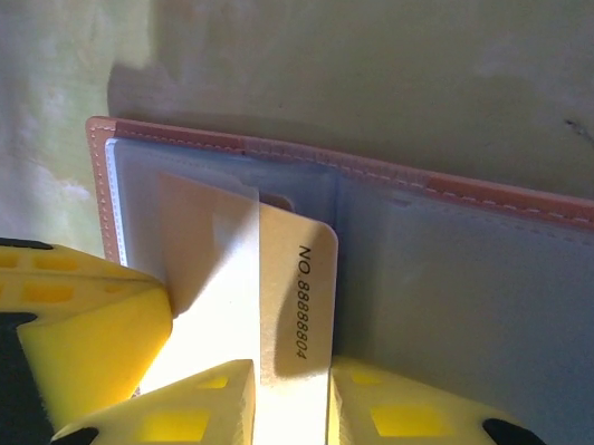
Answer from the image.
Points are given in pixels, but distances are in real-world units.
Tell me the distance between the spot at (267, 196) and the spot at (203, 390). 3.7 centimeters
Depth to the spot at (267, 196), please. 8.6 centimeters
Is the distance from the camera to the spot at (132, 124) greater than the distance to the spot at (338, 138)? yes
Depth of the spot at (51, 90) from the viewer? 14.1 centimeters
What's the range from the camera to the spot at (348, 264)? 9.2 centimeters
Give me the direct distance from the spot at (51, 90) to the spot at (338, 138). 10.9 centimeters
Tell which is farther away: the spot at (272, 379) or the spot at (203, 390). the spot at (272, 379)
